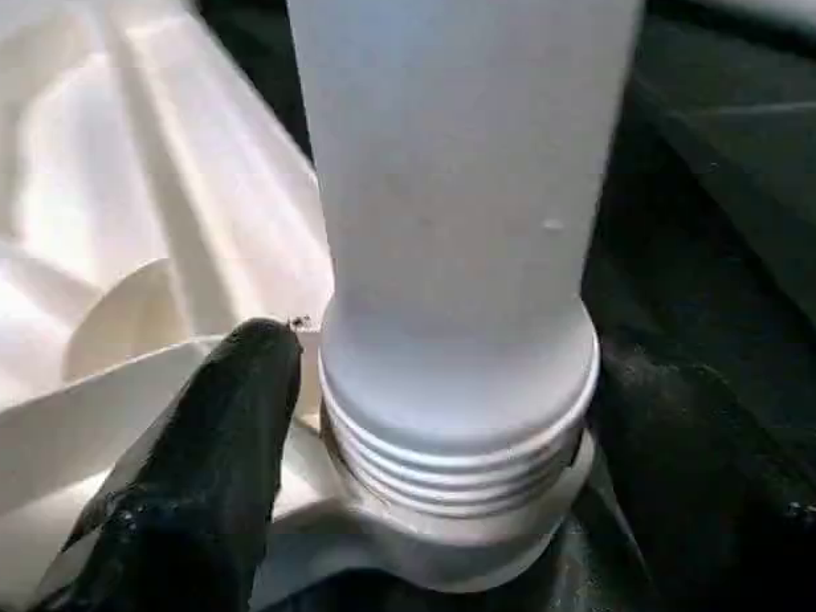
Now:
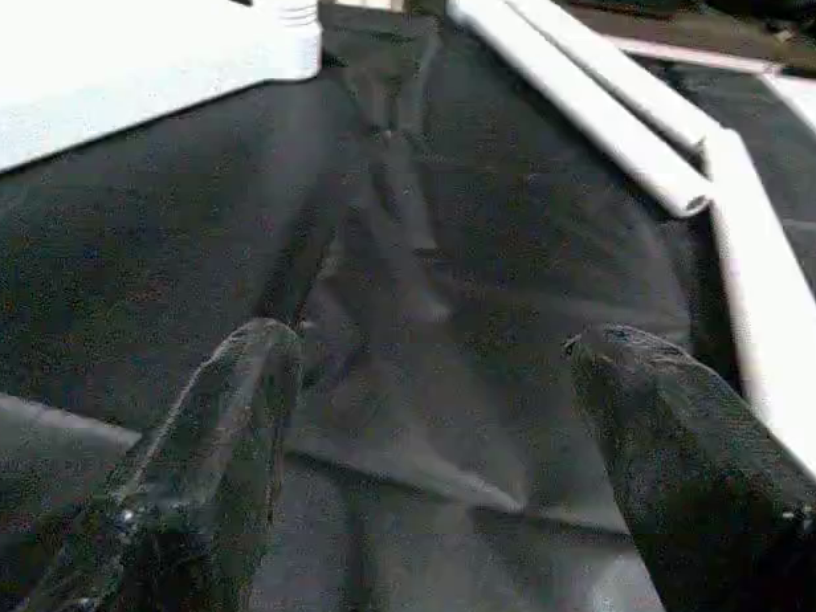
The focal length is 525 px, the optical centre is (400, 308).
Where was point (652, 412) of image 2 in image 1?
on the gripper
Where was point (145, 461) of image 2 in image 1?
on the gripper
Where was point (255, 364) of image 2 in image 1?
on the gripper
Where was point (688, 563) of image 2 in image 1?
on the gripper
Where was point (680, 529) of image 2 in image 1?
on the gripper
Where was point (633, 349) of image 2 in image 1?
on the gripper
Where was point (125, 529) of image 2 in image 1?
on the gripper
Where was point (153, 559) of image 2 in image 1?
on the gripper
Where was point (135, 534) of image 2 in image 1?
on the gripper
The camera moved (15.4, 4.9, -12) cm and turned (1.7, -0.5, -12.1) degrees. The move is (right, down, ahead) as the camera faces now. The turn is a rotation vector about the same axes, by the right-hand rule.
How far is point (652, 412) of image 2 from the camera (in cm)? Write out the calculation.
Match in image 1: it moves with the camera, so can't triangulate
Estimated depth ≈ 7.7 cm
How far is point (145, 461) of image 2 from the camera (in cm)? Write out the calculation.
Match in image 1: it moves with the camera, so can't triangulate
Estimated depth ≈ 6.1 cm
